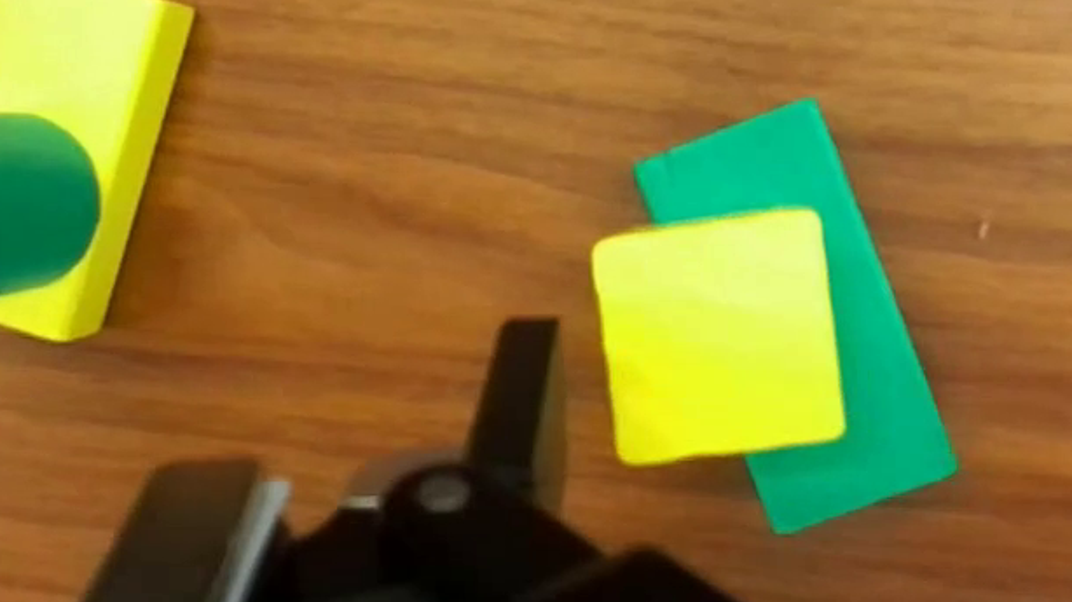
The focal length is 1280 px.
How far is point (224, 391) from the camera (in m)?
0.23
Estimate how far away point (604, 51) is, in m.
0.22
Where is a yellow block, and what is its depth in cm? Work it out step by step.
Location: (720, 341)
Endpoints: (704, 223), (733, 453)
Size in pixels = sqrt((733 - 704)**2 + (453 - 223)**2) = 232 px
True size ~ 3.1 cm
Depth = focal length * true size / size in pixels = 1280 * 3.1 / 232 = 17.1 cm
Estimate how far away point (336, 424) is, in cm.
22.7
